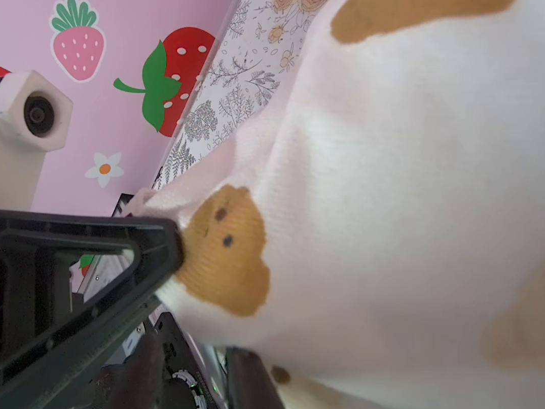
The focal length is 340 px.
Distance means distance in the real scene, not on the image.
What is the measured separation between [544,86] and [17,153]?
180 mm

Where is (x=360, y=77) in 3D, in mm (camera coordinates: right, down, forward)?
(19, -28, 83)

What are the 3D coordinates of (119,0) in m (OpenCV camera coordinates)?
(-0.194, -0.245, 0.382)

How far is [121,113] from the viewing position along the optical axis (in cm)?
46.4

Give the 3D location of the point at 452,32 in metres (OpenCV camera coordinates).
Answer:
(0.036, -0.033, 0.077)

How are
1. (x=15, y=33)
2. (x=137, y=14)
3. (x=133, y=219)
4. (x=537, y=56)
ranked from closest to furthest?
(x=537, y=56) → (x=133, y=219) → (x=15, y=33) → (x=137, y=14)

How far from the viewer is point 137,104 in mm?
473

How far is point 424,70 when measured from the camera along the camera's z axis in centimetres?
7.9

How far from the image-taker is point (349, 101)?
3.32 inches

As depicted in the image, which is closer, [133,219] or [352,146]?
[352,146]

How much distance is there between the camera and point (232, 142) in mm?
107

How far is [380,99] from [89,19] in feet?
1.411

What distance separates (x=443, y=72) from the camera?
78mm

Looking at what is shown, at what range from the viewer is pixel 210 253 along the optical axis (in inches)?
3.84

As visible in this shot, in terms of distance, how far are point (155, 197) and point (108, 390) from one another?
0.255 meters

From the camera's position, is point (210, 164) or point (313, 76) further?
point (210, 164)

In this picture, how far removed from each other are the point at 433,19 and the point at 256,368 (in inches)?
3.18

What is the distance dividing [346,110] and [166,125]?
0.489 m

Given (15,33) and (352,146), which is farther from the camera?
(15,33)

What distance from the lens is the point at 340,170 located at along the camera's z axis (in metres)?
0.084

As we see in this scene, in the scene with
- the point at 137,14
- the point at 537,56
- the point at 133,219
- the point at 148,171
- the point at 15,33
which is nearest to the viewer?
the point at 537,56

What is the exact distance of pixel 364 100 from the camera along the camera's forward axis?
0.083 meters
